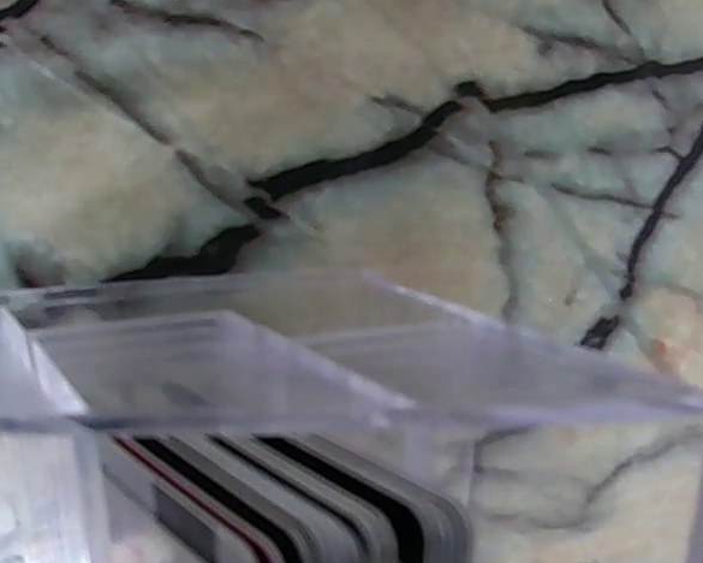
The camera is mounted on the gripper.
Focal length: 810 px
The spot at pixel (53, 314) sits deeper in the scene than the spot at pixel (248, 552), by 5.4 cm.
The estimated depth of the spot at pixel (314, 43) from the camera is 12.4 cm.
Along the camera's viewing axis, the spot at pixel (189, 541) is 7.6 cm out.
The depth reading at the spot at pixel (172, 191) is 12.3 cm.
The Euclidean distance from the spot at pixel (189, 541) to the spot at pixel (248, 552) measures 1.3 cm.
